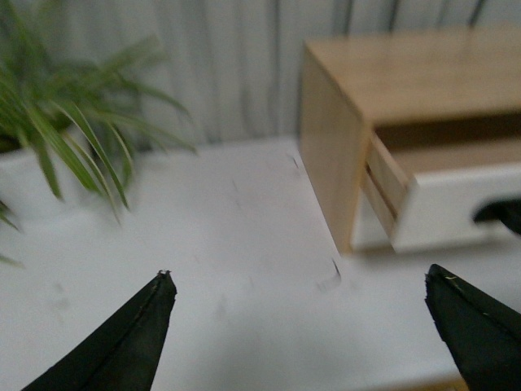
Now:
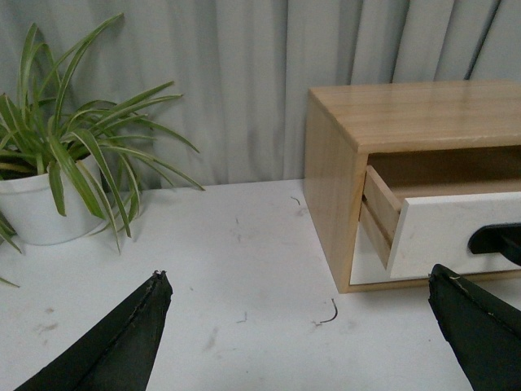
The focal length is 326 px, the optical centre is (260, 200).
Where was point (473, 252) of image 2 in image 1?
[476, 221]
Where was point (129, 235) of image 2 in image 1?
[126, 205]
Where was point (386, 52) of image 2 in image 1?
out of view
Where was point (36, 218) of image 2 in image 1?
[27, 195]
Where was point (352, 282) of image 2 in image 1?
[352, 243]
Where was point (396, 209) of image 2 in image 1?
[403, 184]
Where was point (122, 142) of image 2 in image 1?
[106, 106]
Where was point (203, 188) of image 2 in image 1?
[197, 150]
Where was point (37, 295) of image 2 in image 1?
[42, 272]
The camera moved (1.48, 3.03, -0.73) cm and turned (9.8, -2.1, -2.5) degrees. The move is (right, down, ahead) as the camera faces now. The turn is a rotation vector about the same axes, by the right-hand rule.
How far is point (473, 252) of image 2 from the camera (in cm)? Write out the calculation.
Same point in image 1: (476, 221)
Lens distortion: small
Corrected for the turn = (476, 221) rotated by (-9.8, 2.1, 2.5) degrees = (498, 290)
Parallax in y = 290 - 252 = 38 px
Pixels from centre = 290 - 200 = 90 px
Depth = (focal length · move down - pixels from centre · move ahead) / parallax = (326 · 3.03 - 90 · (-0.73)) / 38 = (987.78 - (-65.7)) / 38 = 1053.48 / 38 = 27.7 cm
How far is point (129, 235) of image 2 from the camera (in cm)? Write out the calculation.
Same point in image 1: (126, 205)
Lens distortion: small
Corrected for the turn = (126, 205) rotated by (-9.8, 2.1, 2.5) degrees = (136, 255)
Parallax in y = 255 - 235 = 20 px
Pixels from centre = 255 - 200 = 55 px
Depth = (focal length · move down - pixels from centre · move ahead) / parallax = (326 · 3.03 - 55 · (-0.73)) / 20 = (987.78 - (-40.15)) / 20 = 1027.93 / 20 = 51.4 cm
